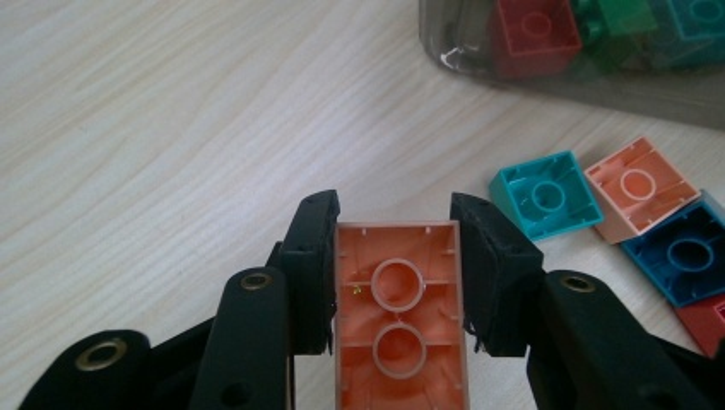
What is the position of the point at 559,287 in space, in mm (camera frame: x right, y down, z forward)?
(37, 15, 69)

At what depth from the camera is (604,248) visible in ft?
0.534

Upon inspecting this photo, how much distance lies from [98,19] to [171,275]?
16.8 centimetres

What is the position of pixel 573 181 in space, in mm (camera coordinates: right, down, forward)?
(87, -10, 152)

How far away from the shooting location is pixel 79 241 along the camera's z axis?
0.181 m

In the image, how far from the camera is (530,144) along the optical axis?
0.588 ft

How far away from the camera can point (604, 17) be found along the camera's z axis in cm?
16.0

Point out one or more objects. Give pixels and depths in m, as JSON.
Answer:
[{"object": "orange brick", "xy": [399, 315], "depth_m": 0.091}]

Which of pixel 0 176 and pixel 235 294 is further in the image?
pixel 0 176

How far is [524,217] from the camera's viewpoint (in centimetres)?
15.3

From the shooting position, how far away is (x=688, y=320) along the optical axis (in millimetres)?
146

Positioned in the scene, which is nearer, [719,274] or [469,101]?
[719,274]

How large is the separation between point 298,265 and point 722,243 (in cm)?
16.2

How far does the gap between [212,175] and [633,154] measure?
0.192 meters

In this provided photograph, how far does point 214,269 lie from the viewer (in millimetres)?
172

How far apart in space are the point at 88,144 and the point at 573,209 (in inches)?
9.45

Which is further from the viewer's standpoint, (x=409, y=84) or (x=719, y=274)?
(x=409, y=84)

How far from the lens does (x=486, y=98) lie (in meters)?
0.188
